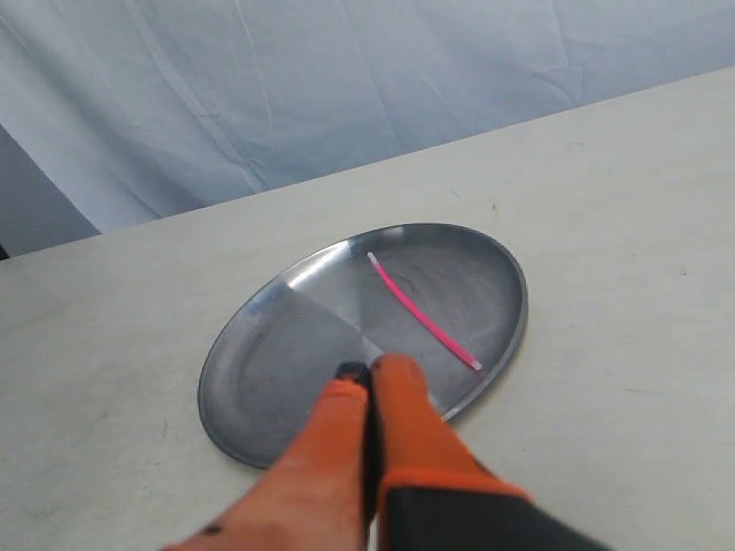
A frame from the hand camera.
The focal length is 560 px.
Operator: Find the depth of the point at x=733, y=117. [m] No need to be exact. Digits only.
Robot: 0.48
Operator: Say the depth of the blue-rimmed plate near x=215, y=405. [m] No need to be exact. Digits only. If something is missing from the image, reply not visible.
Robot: not visible
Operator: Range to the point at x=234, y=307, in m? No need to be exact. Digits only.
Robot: 0.54
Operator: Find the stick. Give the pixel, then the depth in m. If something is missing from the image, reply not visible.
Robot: x=419, y=316, 0.42 m
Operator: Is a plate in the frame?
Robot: yes
